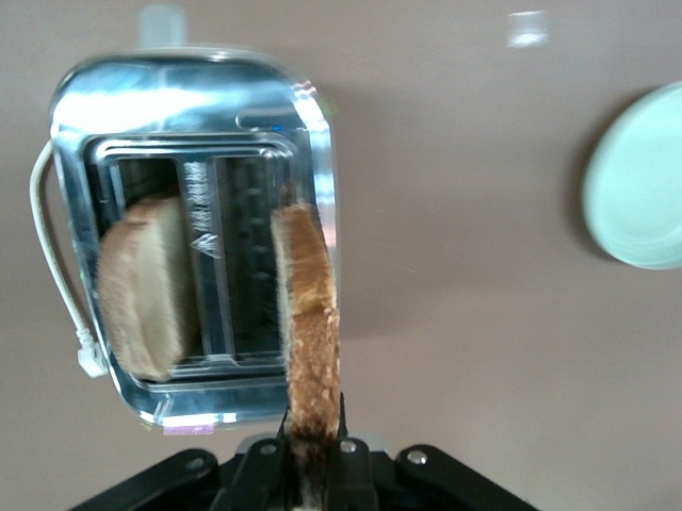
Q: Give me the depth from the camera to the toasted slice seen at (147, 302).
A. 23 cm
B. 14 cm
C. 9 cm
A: A
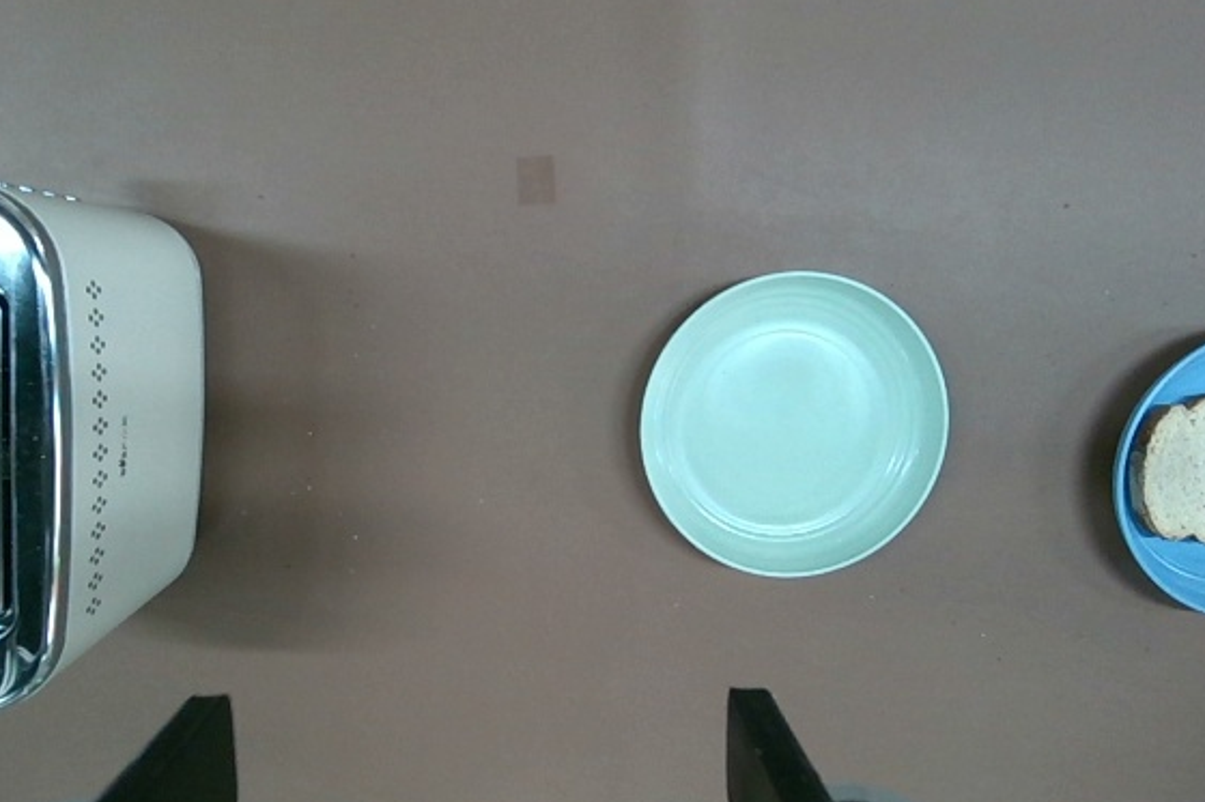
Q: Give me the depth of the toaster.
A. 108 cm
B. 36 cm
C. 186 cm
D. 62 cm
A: B
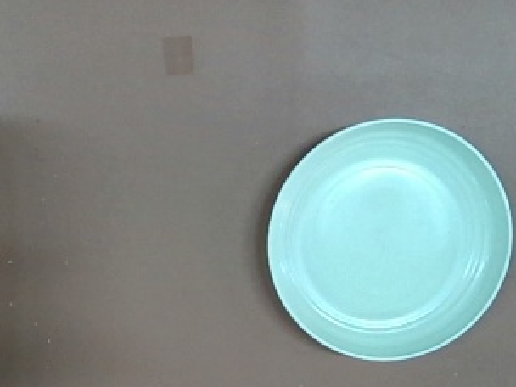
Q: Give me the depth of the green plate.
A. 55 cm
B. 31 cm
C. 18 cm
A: A
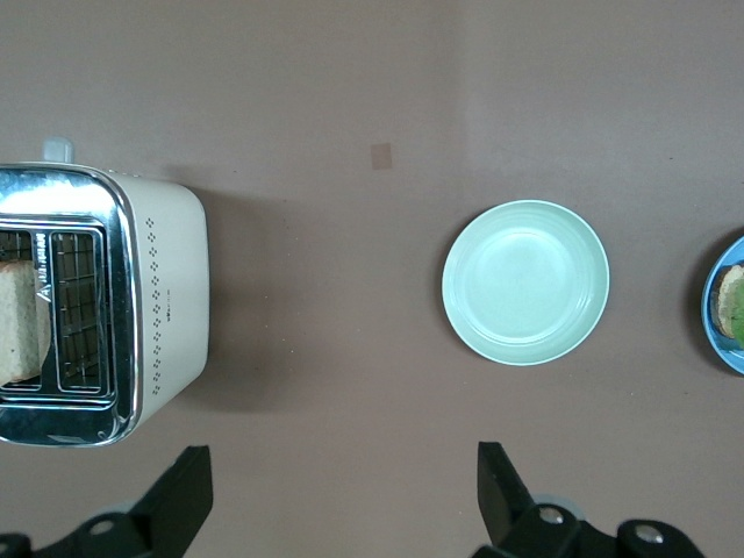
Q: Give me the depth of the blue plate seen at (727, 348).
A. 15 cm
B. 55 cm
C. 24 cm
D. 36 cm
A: B
